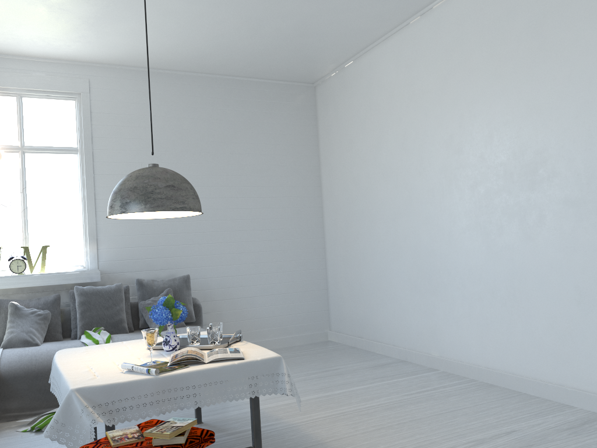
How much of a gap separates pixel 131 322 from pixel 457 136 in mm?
3952

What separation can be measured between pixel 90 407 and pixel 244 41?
4.49 metres

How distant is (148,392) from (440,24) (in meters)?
4.37

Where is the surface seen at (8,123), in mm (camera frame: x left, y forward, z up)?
(3268, 5825, 1239)

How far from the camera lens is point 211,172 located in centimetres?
675

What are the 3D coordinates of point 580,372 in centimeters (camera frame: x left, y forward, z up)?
(-213, 389, -105)

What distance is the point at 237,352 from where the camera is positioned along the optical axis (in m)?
3.06

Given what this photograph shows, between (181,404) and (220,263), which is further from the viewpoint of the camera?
(220,263)

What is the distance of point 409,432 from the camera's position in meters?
3.59

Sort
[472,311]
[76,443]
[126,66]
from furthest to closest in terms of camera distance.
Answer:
1. [126,66]
2. [472,311]
3. [76,443]

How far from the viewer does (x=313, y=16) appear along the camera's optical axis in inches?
207

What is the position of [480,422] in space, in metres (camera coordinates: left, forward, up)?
(-1.31, 3.71, -1.36)

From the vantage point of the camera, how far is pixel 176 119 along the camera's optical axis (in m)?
6.59

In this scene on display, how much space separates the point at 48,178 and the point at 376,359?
14.2 ft

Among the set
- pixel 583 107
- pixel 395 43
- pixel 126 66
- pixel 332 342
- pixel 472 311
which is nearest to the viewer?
pixel 583 107

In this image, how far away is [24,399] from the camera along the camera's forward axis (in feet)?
14.6

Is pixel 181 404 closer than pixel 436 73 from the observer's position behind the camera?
Yes

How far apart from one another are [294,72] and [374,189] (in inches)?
79.2

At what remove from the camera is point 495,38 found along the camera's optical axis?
4.49 metres

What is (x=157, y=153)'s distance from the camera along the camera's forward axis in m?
6.46

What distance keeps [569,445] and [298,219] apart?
4.64 m

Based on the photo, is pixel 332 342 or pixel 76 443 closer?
pixel 76 443

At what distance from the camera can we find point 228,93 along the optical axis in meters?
6.91
